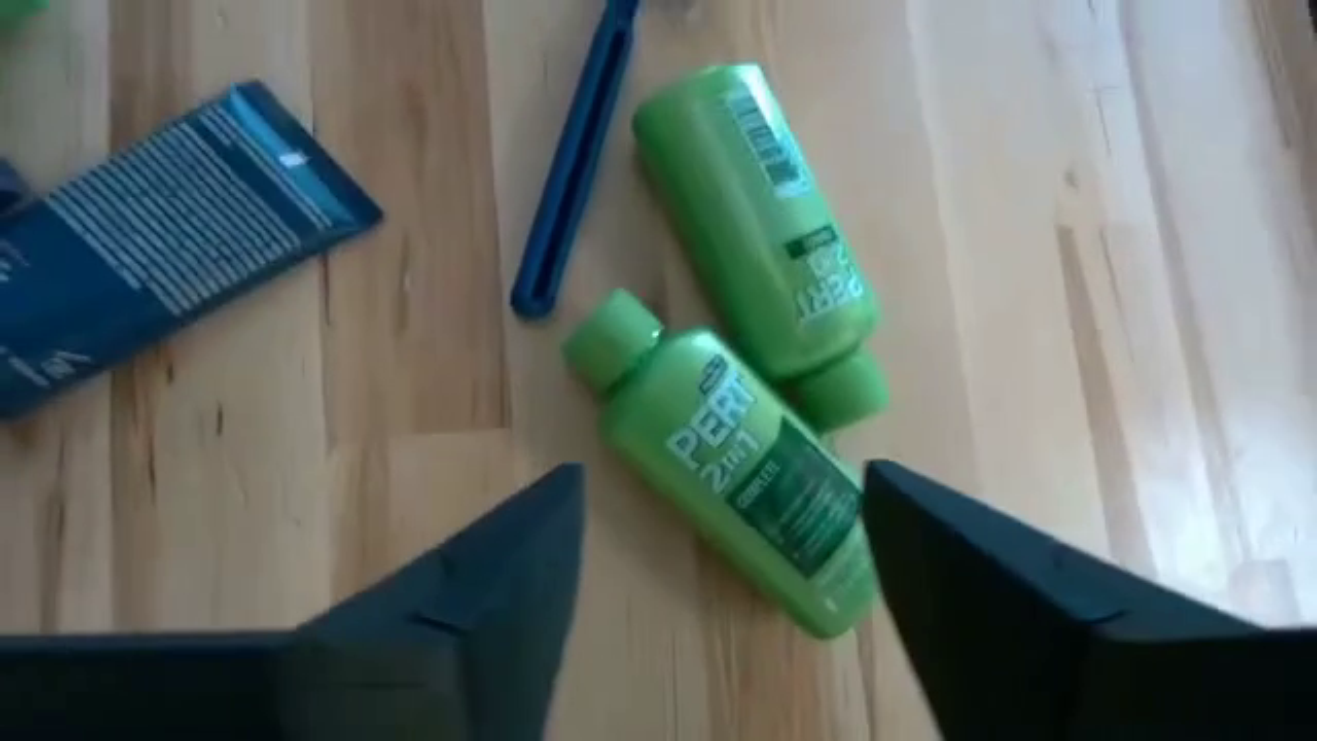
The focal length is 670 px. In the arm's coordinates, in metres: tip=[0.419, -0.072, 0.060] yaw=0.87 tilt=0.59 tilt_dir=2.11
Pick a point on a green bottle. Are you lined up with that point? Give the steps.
Green bottle: at (696, 422)
Going straight down, the gripper lands at: (679, 486)
Offset right in the image ≈ 0.003 m
Offset up in the image ≈ 0.015 m
Image right, in the arm's axes = (cos(yaw), sin(yaw)) = (cos(0.87), sin(0.87)) = (0.645, 0.764)
Image up, in the arm's axes = (-sin(yaw), cos(yaw)) = (-0.764, 0.645)
Move = offset right × image right + offset up × image up = 0.003 × (0.645, 0.764) + 0.015 × (-0.764, 0.645) = (-0.010, 0.012) m
Goal = tip + move = (0.419, -0.072) + (-0.010, 0.012) = (0.409, -0.060) m
Distance to move = √((-0.010)² + 0.012²) = 0.016 m
Lined up (within 0.02 m)? 0.016 < 0.02, so yes
